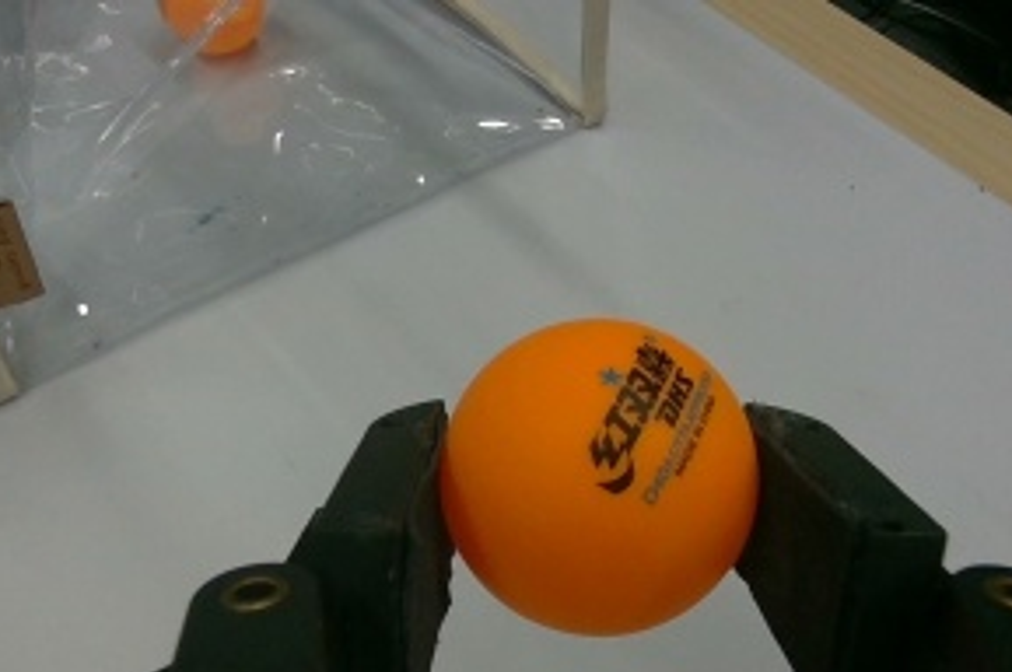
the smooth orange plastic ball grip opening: 3.5 cm.
